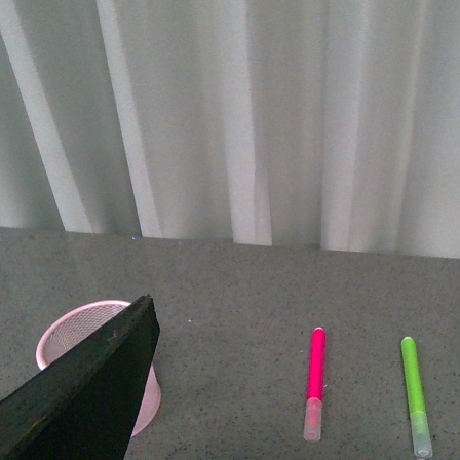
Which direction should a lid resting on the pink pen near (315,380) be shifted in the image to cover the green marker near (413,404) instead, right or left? right
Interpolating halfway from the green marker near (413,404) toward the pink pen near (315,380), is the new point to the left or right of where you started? left
